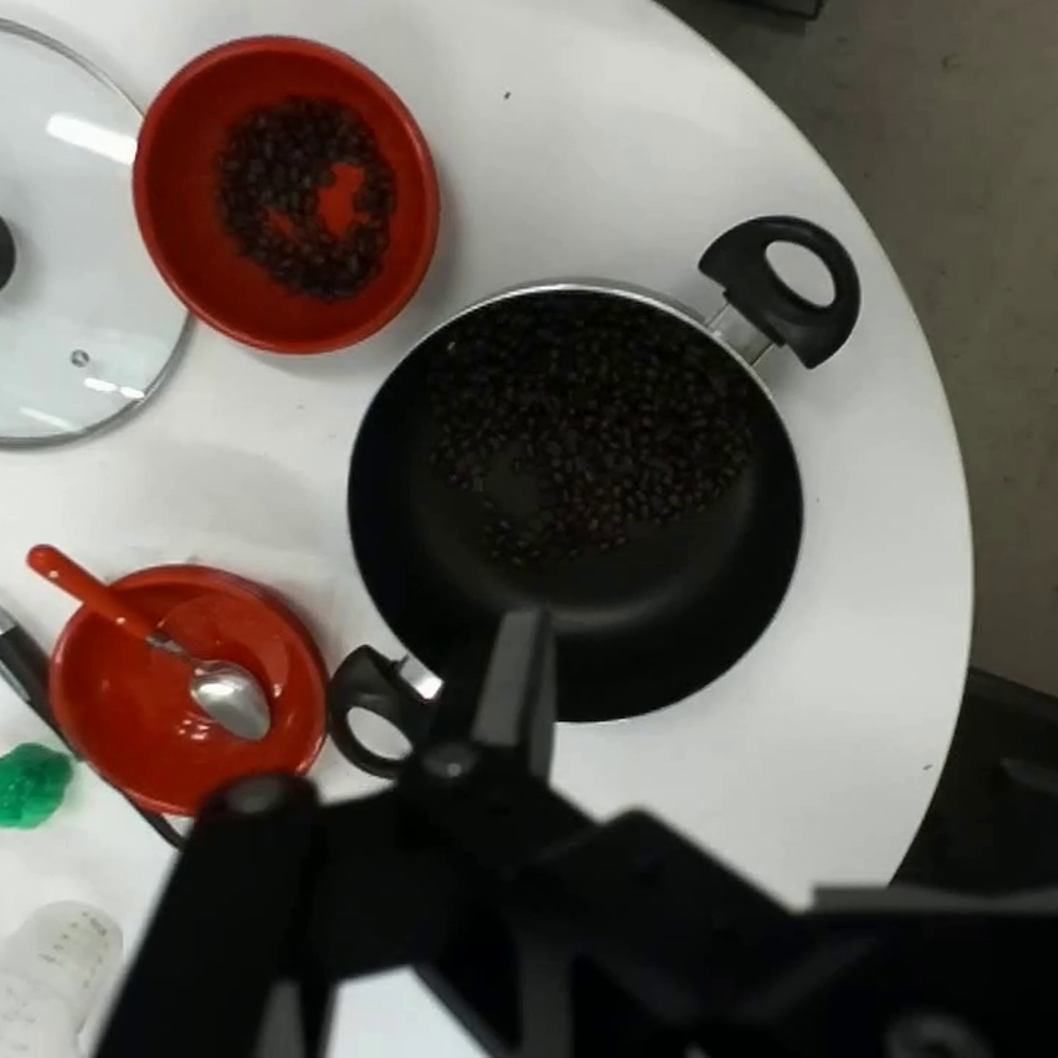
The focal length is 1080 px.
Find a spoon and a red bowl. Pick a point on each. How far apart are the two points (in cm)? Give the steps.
Spoon: pixel (225, 692), depth: about 67.9 cm
Red bowl: pixel (259, 71), depth: about 56.4 cm
Gap across the image: about 34.8 cm
Depth gap = 67.9 - 56.4 = 11.5 cm
Distance = sqrt(gap across the image^2 + depth gap^2) = sqrt(34.8^2 + 11.5^2) = 36.7 cm
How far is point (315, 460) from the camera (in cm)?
66.5
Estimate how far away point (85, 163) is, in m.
0.61
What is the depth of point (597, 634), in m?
0.67
